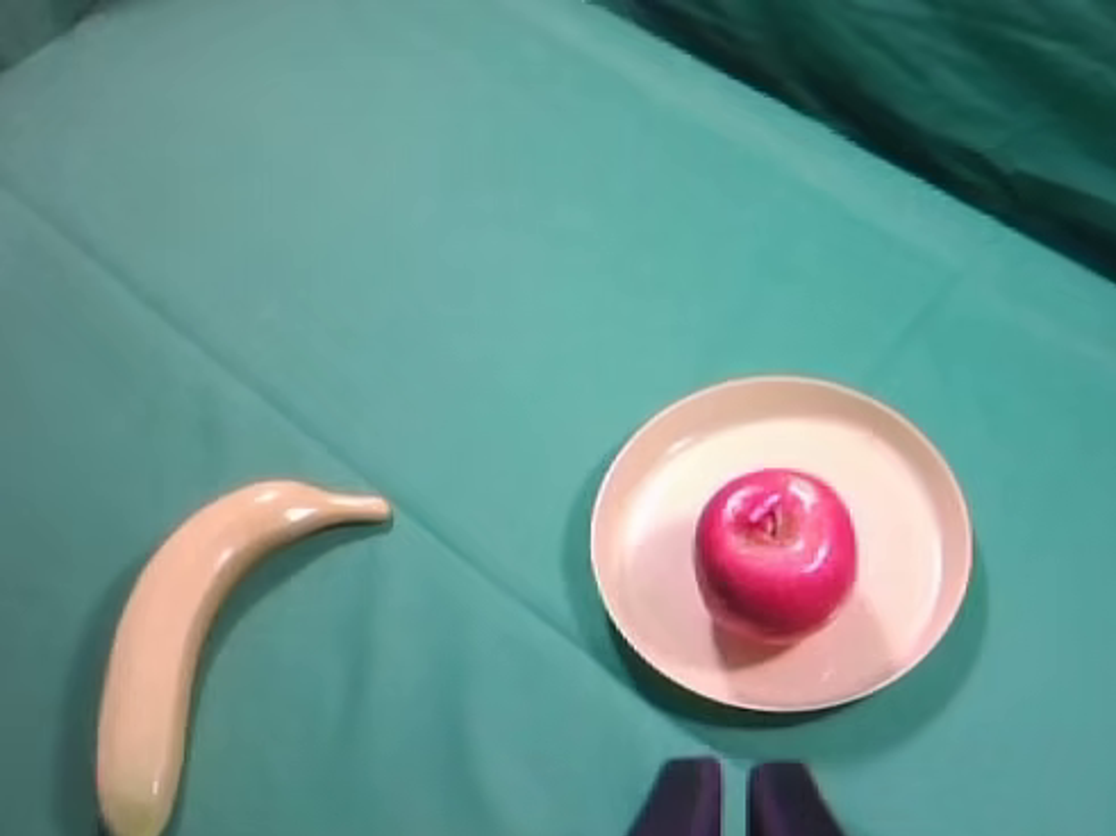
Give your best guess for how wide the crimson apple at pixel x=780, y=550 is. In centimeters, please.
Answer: roughly 7.1 centimeters
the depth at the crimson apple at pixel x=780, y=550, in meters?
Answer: roughly 0.480 meters
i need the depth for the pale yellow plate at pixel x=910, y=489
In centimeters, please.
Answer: roughly 56.9 centimeters
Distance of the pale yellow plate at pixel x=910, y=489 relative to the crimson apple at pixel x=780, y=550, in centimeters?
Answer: roughly 11.7 centimeters
